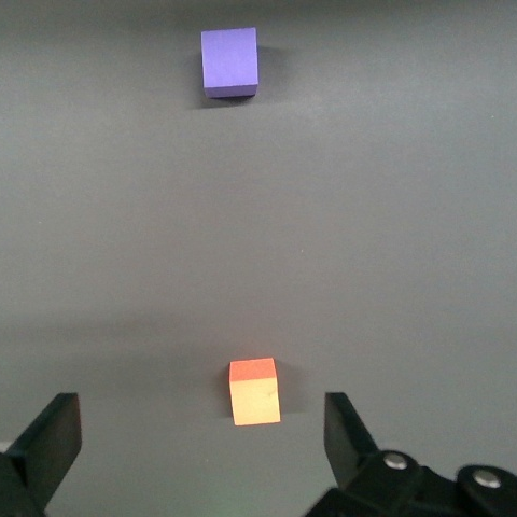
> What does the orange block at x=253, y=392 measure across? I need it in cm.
roughly 6.3 cm
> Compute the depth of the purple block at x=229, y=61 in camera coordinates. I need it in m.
roughly 0.465 m
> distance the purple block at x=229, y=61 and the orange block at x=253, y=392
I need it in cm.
roughly 40.1 cm
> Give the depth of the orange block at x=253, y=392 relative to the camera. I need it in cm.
roughly 53.8 cm
